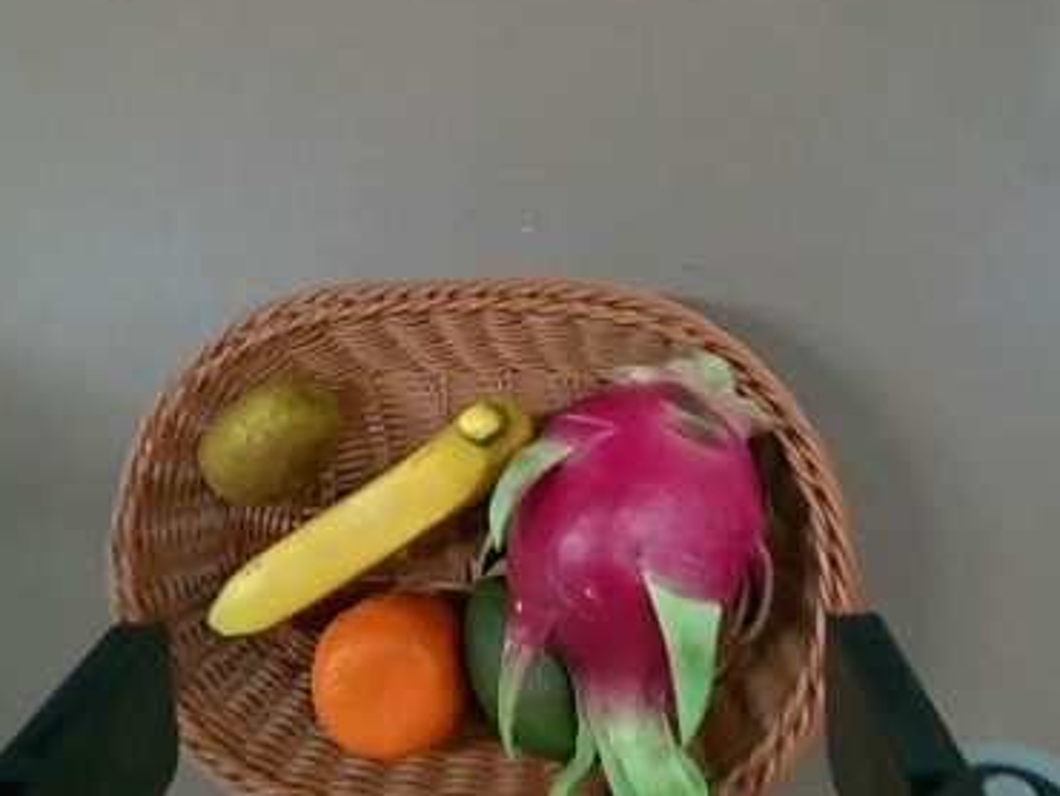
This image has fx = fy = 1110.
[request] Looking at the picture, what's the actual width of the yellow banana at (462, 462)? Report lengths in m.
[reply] approx. 0.033m
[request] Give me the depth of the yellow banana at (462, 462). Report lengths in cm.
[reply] approx. 50.1cm
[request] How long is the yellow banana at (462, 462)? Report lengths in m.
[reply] approx. 0.178m
